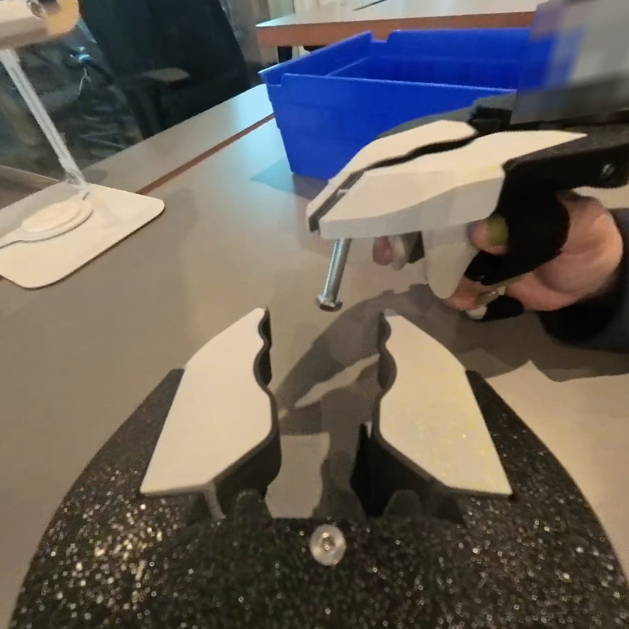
Q1. Would you say point column 603, row 140 or point column 624, row 539 is farther from the camera?
1. point column 603, row 140 2. point column 624, row 539
A1. 2.

Q2. How far do you reckon point column 144, row 489 is from point column 596, row 214?
1. 200 cm 2. 92 cm 3. 42 cm 4. 19 cm
A2. 4.

Q3. In this picture, how far from the camera is point column 506, row 282?
1. 9 cm 2. 15 cm
A3. 2.

Q4. Check which of point column 144, row 489 and point column 596, row 214 is farther from the camera.
1. point column 596, row 214 2. point column 144, row 489
A4. 1.

Q5. Distance from camera: which is greater, point column 440, row 452 or point column 593, row 504?
1. point column 593, row 504 2. point column 440, row 452
A5. 1.

